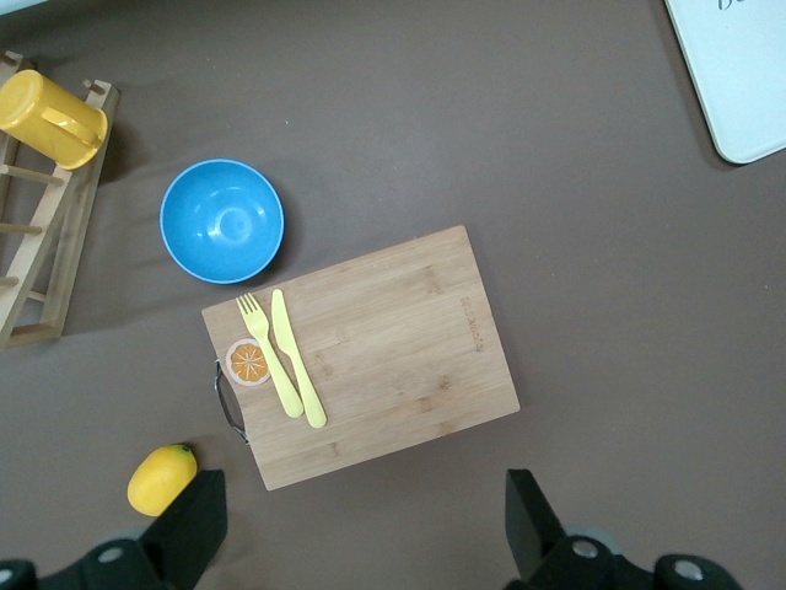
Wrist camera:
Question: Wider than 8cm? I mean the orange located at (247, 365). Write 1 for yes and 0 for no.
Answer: 0

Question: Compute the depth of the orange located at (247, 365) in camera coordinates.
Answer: It's roughly 56.2cm from the lens.

